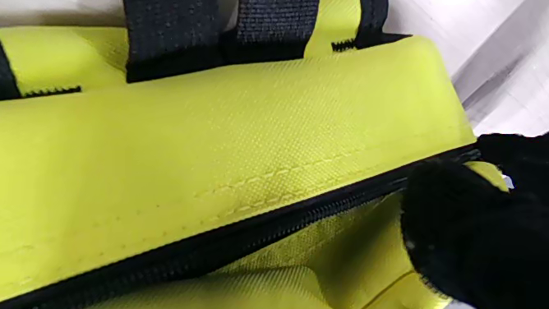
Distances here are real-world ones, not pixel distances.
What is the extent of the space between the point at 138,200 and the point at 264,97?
0.044 metres

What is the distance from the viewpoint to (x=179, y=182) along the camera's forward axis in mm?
113

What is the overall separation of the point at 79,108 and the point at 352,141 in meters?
0.075

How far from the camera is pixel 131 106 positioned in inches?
4.47

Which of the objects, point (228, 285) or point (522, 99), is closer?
point (228, 285)

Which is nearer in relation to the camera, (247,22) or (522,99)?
(247,22)

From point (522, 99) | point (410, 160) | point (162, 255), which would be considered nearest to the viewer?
point (162, 255)

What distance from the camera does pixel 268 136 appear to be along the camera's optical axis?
0.408 ft

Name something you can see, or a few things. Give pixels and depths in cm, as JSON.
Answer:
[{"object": "zipper", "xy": [118, 276], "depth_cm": 10.2}]

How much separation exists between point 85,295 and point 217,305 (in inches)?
1.19

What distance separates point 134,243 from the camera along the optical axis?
105 mm

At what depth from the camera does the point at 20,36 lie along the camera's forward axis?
4.26 inches

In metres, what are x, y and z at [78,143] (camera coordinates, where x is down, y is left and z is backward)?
(-0.002, 0.045, -0.107)

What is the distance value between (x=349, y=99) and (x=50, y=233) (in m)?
0.090

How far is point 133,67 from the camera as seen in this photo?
117 mm

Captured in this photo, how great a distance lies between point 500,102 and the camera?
1.245 ft

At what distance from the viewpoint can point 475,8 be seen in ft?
0.751

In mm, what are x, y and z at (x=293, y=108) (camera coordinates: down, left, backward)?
(-13, -6, -131)
